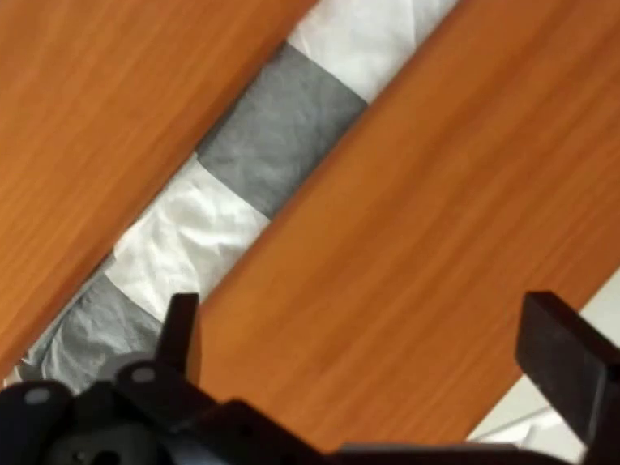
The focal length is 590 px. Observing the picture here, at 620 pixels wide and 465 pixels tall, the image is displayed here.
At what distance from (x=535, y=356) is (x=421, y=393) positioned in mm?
120

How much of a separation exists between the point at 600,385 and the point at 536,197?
0.501 feet

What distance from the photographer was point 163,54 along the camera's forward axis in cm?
29.5

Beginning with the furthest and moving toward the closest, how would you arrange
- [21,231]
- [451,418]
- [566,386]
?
[21,231] > [451,418] > [566,386]

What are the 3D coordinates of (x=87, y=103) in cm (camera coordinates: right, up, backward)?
(-11.4, 6.7, -29.5)

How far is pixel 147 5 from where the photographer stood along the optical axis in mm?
296

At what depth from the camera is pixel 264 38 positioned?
30.0 centimetres

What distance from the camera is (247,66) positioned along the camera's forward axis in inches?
11.93

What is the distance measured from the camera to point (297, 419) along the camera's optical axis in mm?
278

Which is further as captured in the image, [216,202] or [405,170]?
[216,202]

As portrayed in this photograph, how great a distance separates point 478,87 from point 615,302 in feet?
0.413

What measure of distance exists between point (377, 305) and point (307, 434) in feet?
0.225

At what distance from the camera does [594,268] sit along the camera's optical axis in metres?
0.268

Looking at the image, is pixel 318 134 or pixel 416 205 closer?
pixel 416 205

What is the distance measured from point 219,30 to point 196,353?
0.662 feet

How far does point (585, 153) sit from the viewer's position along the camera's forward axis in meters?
0.271

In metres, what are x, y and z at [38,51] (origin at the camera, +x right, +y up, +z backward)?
(-0.141, 0.094, -0.297)

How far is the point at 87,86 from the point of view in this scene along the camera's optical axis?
0.970 feet

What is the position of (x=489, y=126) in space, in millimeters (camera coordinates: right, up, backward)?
(80, 47, -275)

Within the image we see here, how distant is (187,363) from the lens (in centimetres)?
12.4

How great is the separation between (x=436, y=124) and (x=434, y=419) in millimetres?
133

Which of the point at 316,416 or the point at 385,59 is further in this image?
the point at 385,59

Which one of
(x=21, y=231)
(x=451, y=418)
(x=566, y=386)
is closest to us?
(x=566, y=386)
